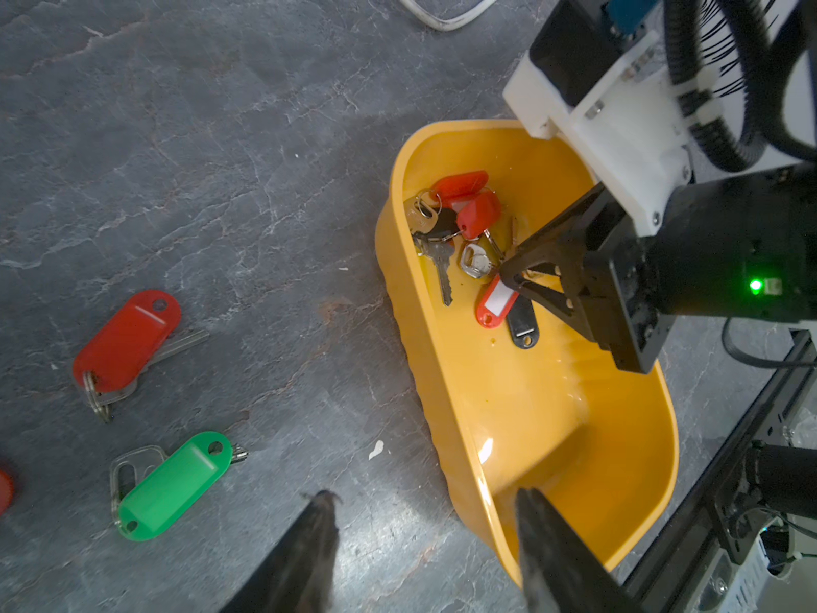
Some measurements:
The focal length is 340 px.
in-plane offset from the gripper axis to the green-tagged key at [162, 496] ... left by 11.8 centimeters, down by 5.1 centimeters
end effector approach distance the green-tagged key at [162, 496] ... 3.9 centimeters
